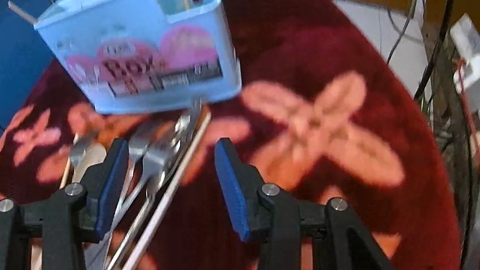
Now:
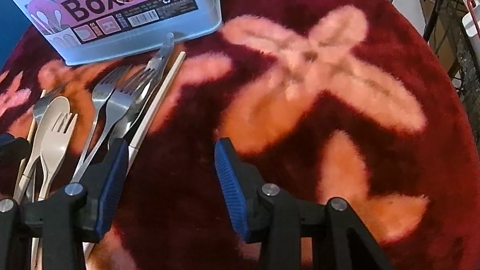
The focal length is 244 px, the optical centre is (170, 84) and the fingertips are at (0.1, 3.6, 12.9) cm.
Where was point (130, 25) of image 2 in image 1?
[162, 86]
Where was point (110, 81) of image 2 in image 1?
[144, 135]
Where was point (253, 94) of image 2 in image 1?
[266, 156]
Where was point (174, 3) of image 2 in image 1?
[203, 71]
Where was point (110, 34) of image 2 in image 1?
[143, 92]
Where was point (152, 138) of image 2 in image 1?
[183, 190]
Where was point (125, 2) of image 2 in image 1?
[161, 68]
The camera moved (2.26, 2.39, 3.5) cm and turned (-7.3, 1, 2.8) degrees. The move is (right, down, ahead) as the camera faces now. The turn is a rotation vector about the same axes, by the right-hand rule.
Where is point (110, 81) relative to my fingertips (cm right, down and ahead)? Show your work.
In image 1: (144, 135)
Lens distortion: small
With the camera's turn undone = (144, 135) rotated by (7.3, -1, -2.8) degrees = (142, 105)
Parallax in x = 142 - 110 = 32 px
Pixels from centre = 142 - 170 = -28 px
Depth = (focal length * move right - pixels from centre * move ahead) / parallax = (244 * 2.26 - (-28) * 3.5) / 32 = (551.44 - (-98)) / 32 = 649.44 / 32 = 20.3 cm
Right of the camera: about -5.2 cm
Down from the camera: about -0.3 cm
From the fingertips = (right, down, depth) - fingertips = (-5.2, -0.3, 20.3) - (0.1, 3.6, 12.9) = (-5.3, -3.9, 7.4) cm
Would closing now pinch that exact spot? no
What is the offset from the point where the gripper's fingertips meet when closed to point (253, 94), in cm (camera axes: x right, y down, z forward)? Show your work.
In image 1: (266, 156)
Lens distortion: too large to triangulate
Estimated depth: about 15.2 cm
Right of the camera: about 5.4 cm
Down from the camera: about 0.7 cm
From the fingertips = (right, down, depth) - fingertips = (5.4, 0.7, 15.2) - (0.1, 3.6, 12.9) = (5.3, -2.9, 2.3) cm
Would closing now pinch that exact spot? no
